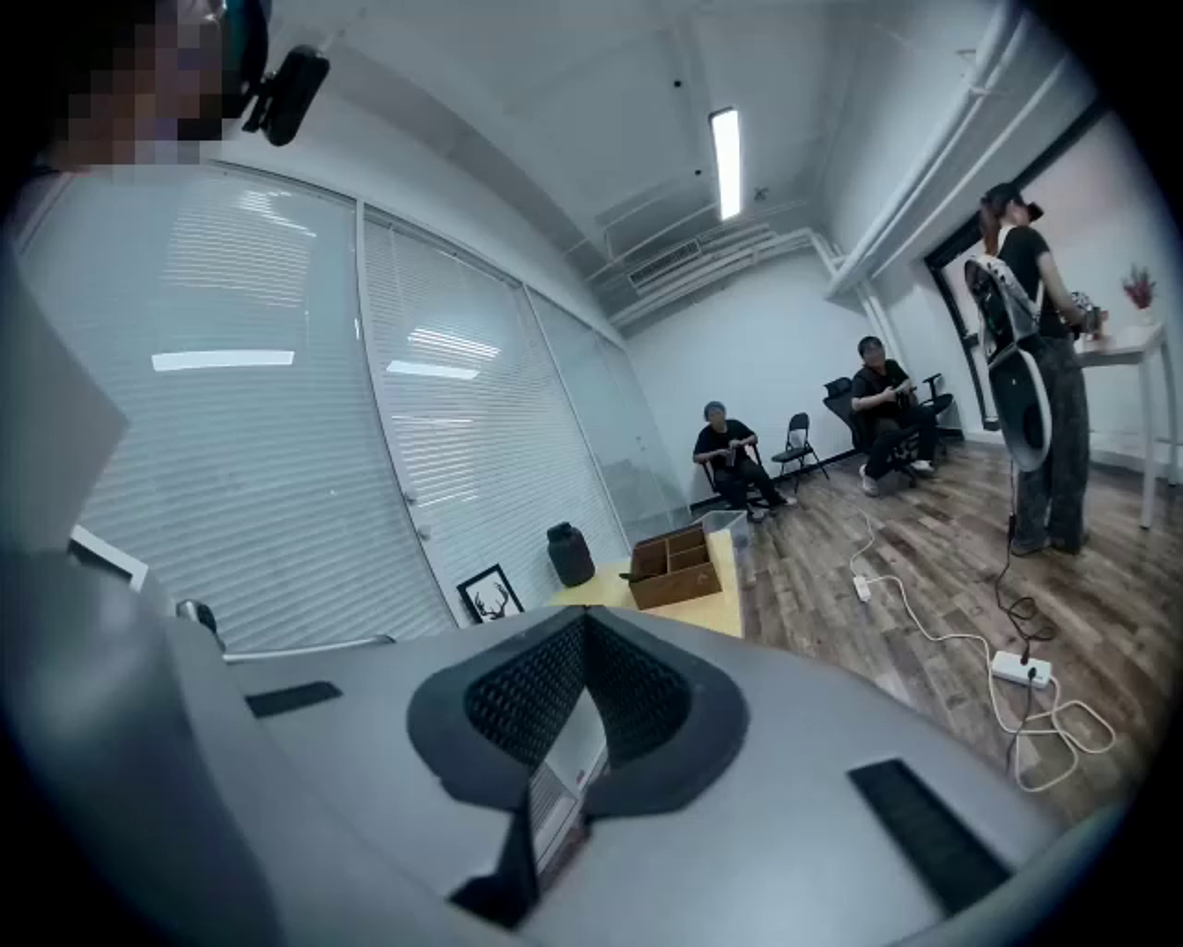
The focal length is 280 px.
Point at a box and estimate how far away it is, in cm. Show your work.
Pixel: (675, 563)
Opposite edges: (630, 581), (708, 558)
Size in pixels = √((708 − 630)² + (581 − 558)²) = 81 px
Physical size ≈ 18.7 cm
Depth = focal length × physical size ÷ size in pixels = 280 × 18.7 ÷ 81 = 64.6 cm
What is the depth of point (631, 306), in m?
3.116
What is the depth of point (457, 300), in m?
1.074
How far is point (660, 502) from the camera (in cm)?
241.7
